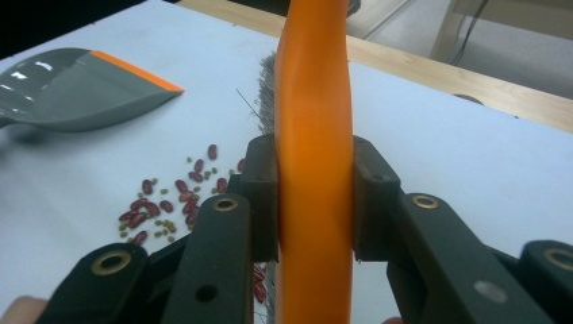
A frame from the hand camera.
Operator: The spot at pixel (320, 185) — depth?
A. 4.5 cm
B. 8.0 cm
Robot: B
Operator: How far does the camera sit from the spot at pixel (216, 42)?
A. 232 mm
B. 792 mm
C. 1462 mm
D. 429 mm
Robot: D
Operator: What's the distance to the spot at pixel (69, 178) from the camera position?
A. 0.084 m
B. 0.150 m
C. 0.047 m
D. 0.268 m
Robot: D
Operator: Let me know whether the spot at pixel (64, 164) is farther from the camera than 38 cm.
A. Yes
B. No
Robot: B
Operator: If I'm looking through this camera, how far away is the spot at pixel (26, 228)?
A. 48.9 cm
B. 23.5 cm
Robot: B
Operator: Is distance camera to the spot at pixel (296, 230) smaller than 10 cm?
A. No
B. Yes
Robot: B
